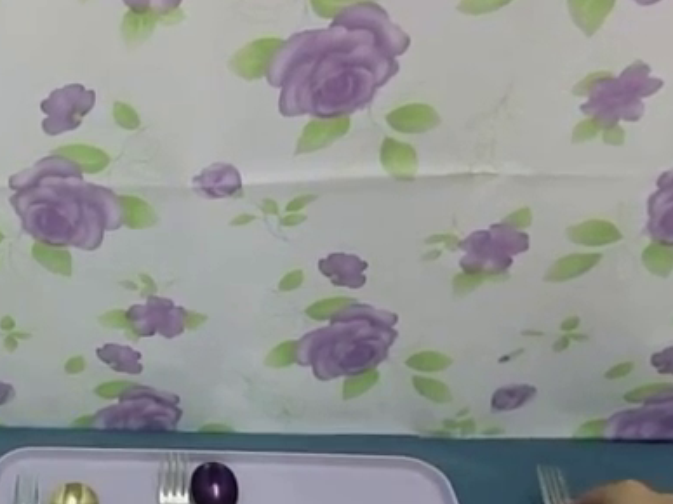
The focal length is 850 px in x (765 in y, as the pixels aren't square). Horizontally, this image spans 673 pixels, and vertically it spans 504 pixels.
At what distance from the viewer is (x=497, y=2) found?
60.7cm

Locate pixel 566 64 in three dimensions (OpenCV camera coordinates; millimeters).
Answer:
(138, -129, 642)

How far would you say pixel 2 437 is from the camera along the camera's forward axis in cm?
73.2

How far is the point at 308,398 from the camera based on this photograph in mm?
776

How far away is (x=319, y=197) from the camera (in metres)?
0.66

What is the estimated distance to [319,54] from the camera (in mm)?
599

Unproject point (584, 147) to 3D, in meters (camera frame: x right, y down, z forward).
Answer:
(0.159, -0.075, 0.678)

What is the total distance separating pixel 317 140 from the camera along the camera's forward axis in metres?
0.64

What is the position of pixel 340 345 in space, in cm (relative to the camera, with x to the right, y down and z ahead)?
(0.5, 8.7, 75.3)

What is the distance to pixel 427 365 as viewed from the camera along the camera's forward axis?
778 millimetres

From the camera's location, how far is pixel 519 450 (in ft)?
2.68

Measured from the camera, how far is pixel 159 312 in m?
0.69
